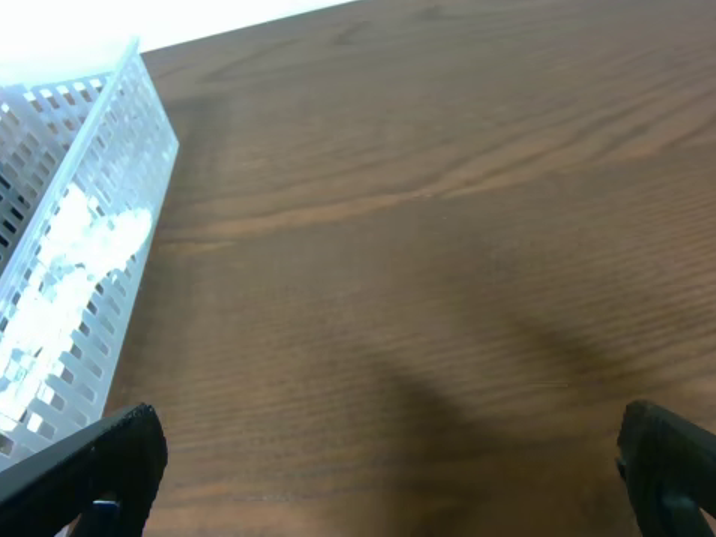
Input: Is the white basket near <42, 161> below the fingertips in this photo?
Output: No
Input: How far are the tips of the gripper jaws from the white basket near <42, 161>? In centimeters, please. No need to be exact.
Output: Around 42cm
